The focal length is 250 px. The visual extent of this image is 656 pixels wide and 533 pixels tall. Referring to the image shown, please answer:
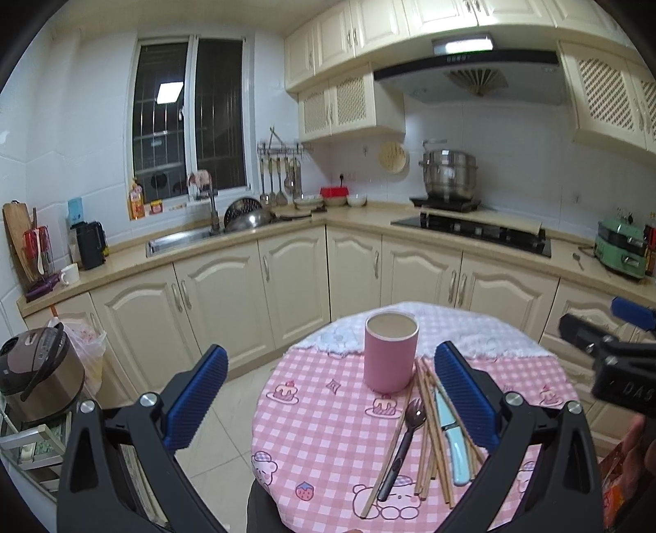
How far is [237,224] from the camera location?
1.300 meters

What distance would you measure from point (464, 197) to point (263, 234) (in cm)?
100.4

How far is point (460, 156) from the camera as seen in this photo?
0.970 m

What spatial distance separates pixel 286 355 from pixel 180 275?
2.560 feet

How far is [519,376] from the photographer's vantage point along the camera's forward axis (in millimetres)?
335

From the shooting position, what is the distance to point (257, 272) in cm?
123.8

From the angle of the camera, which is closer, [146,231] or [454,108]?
[454,108]

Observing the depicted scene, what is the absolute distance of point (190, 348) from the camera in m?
1.070

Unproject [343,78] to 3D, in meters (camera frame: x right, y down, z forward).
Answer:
(0.084, -1.280, 1.279)

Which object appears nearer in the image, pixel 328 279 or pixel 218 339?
pixel 218 339

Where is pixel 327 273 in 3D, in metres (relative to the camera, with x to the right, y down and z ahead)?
(-0.016, -0.005, 1.568)

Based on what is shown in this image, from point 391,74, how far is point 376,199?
1009 millimetres

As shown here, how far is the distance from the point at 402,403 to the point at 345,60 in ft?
5.399

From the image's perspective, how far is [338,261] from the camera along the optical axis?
1.459m

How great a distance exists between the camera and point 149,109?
1055mm

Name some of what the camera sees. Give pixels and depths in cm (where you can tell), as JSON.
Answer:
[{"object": "steel pot", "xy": [449, 174], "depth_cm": 100.7}, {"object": "sink", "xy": [181, 240]}, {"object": "dark-handled fork", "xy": [404, 439], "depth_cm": 27.5}, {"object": "hob", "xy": [472, 234], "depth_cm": 91.9}, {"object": "pink checked cloth", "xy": [320, 418], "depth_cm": 32.4}, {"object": "pink cylindrical cup", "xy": [390, 355], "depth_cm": 33.5}]

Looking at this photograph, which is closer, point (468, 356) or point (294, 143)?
point (468, 356)

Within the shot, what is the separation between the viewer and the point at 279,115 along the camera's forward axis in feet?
5.302
